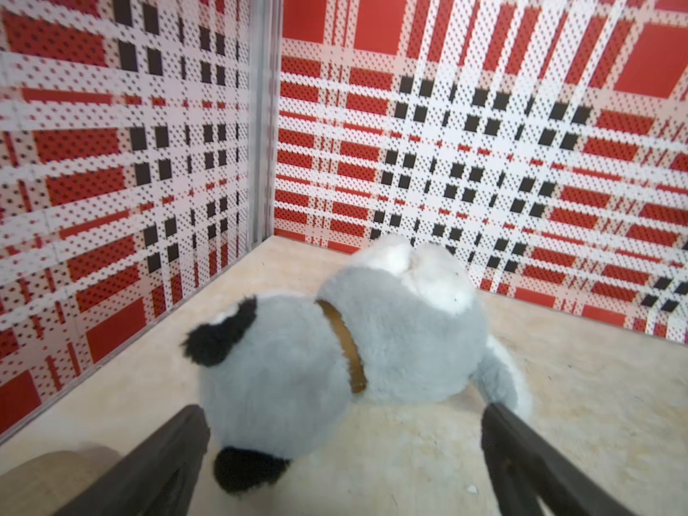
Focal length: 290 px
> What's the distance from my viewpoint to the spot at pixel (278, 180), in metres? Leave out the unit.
0.535
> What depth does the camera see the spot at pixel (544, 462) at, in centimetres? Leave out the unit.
6.8
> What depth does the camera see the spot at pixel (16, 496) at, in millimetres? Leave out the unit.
146
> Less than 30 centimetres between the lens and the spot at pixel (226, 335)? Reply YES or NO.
YES.
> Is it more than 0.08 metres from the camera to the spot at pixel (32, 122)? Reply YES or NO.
YES.
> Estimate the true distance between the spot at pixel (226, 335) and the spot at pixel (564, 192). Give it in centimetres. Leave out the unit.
52.2
